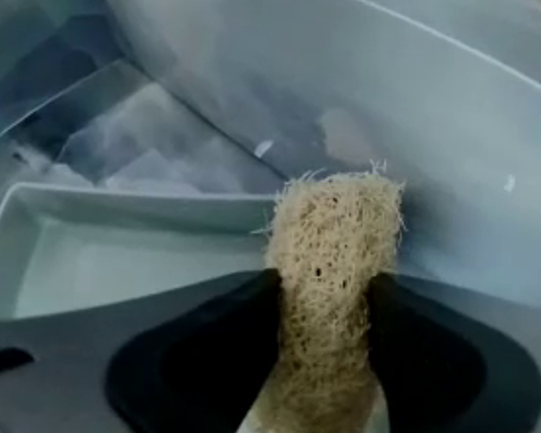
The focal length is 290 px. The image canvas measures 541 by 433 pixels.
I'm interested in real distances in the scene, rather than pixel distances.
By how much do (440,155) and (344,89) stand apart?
0.041 m

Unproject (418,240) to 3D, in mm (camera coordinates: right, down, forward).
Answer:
(73, 15, 139)

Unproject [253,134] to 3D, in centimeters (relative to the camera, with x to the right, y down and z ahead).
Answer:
(-1.1, -4.9, 17.5)

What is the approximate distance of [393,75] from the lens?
7.5 centimetres

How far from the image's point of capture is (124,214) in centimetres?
16.7

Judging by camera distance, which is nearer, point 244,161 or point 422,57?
point 422,57

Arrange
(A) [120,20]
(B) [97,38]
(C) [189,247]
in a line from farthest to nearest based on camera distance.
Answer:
(B) [97,38]
(A) [120,20]
(C) [189,247]

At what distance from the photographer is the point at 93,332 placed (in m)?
0.062

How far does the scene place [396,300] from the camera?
80 millimetres

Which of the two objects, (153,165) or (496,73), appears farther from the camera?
(153,165)

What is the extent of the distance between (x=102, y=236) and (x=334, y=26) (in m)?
0.174

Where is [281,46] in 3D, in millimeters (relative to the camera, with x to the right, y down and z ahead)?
(2, -63, 99)

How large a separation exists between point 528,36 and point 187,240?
185mm

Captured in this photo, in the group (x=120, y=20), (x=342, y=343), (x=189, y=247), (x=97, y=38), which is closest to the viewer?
(x=342, y=343)

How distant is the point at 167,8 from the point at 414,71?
13.9 centimetres

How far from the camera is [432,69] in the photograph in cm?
6.4

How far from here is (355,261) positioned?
0.101 metres

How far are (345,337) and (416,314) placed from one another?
0.108ft

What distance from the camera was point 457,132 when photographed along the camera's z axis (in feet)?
0.245

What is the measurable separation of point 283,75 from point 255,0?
0.032m

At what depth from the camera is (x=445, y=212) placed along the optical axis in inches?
4.24

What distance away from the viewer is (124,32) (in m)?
0.210

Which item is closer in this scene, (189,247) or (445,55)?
(445,55)
